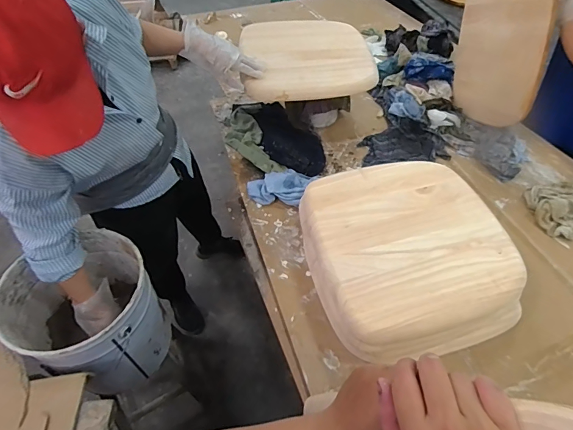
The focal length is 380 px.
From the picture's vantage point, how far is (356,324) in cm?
69.8

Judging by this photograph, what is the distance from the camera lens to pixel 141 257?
0.91 meters

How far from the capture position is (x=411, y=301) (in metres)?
0.72

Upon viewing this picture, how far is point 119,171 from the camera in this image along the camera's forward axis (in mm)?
914

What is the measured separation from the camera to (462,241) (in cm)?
78.7

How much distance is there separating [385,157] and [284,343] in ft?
2.05

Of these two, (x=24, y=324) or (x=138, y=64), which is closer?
(x=138, y=64)

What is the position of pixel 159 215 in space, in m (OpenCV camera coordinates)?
(-0.373, -0.001, 1.134)

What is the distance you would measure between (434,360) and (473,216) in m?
0.62

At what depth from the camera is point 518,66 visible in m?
0.95

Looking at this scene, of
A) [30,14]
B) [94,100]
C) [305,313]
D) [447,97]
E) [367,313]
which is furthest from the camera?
[447,97]

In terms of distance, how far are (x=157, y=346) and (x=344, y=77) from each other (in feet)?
3.01

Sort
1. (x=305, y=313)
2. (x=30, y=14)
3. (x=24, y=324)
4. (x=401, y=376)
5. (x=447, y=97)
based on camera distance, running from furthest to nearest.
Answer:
1. (x=447, y=97)
2. (x=24, y=324)
3. (x=305, y=313)
4. (x=30, y=14)
5. (x=401, y=376)

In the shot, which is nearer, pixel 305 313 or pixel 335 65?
pixel 305 313

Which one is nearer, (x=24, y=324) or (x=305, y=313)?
(x=305, y=313)

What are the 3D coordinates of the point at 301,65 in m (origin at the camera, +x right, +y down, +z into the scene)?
(0.045, -0.442, 1.082)

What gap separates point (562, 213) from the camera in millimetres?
915

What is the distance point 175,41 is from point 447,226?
2.745 feet

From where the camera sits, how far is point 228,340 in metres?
1.61

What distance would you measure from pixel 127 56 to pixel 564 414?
0.90 meters

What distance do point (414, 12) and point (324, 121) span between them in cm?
138.5

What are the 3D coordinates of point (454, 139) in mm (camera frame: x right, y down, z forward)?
(532, -238, 1147)

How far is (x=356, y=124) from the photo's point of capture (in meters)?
1.23
